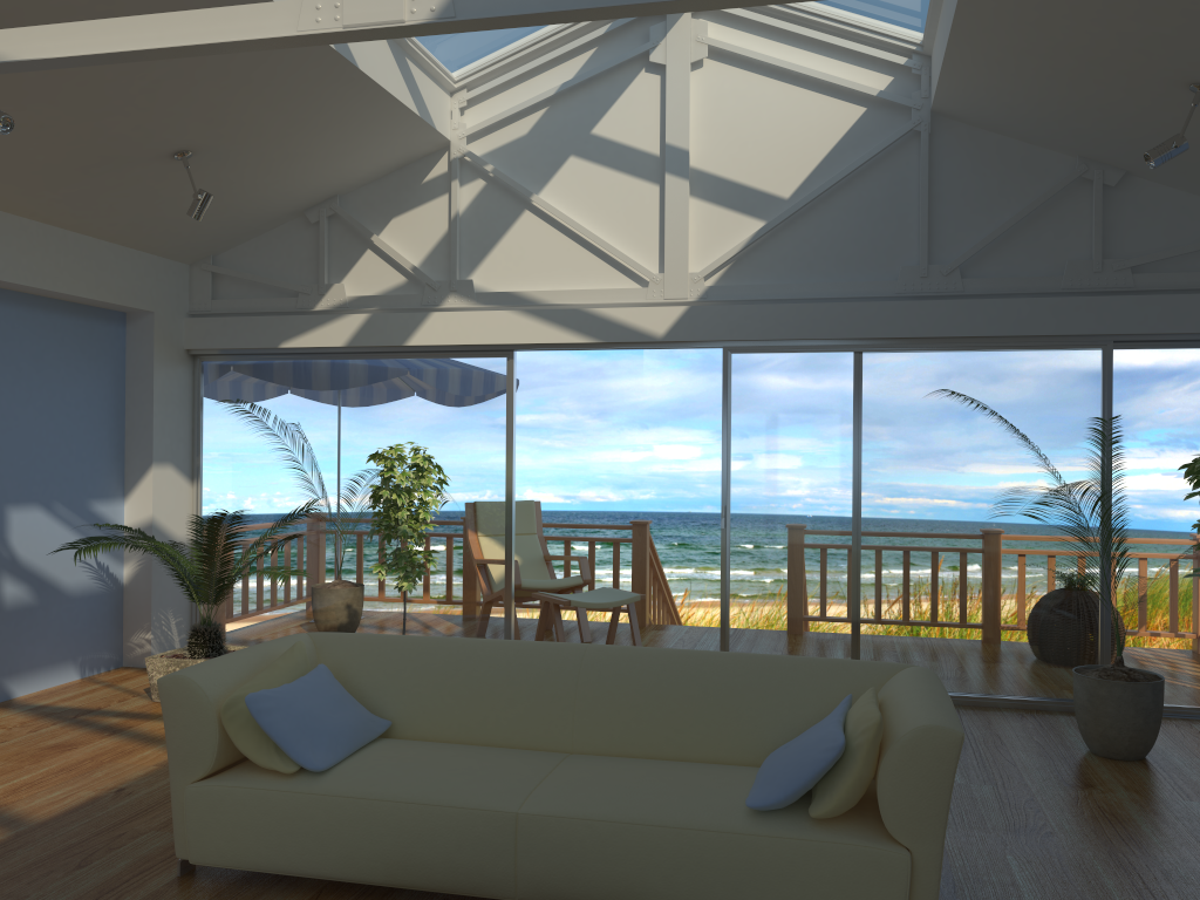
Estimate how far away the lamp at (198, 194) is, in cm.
537.2
